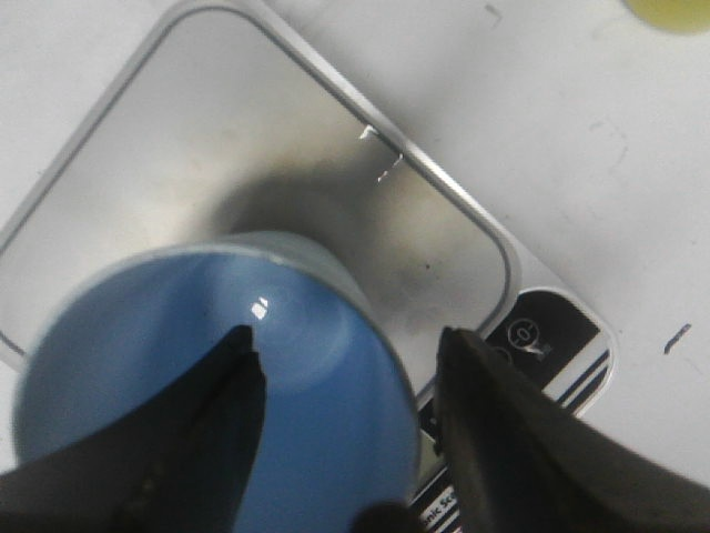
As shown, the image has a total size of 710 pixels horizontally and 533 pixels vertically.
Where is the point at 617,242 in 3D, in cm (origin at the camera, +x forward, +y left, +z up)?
(21.2, -10.1, 0.0)

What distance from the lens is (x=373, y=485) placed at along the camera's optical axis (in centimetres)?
14.0

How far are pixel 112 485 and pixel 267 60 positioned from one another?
0.139 metres

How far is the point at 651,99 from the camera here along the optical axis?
0.670ft

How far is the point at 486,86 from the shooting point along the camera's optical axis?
205mm

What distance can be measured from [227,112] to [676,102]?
0.163 m

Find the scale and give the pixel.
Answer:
(223, 146)

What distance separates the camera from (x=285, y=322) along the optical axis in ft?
0.620

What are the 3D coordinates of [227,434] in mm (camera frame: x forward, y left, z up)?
(97, 23, -34)

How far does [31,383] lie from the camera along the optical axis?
4.74 inches

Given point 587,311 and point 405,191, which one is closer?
point 405,191

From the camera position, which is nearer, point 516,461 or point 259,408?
point 516,461

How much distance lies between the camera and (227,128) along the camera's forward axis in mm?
176

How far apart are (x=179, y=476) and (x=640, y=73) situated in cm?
20.5

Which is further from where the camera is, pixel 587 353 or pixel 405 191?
pixel 587 353

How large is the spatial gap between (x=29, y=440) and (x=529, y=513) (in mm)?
103

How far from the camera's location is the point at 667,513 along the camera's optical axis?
60mm

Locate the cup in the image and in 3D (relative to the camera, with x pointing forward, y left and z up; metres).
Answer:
(300, 344), at (0.190, 0.020, -0.036)

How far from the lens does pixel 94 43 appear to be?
204 millimetres
